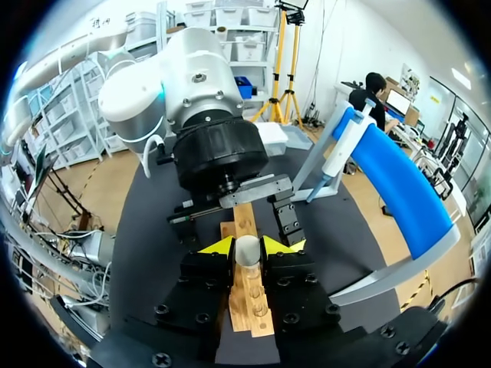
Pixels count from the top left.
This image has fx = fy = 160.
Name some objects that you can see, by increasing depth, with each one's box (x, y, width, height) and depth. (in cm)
- white storage bin: [255, 123, 33, 33]; 50.4 cm
- white storage bin: [220, 42, 14, 20]; 113.5 cm
- white storage bin: [236, 41, 29, 20]; 123.1 cm
- blue storage bin: [235, 76, 17, 24]; 147.0 cm
- white storage bin: [105, 135, 21, 15]; 157.2 cm
- yellow tripod: [279, 25, 24, 103]; 171.4 cm
- yellow tripod: [251, 10, 35, 114]; 175.5 cm

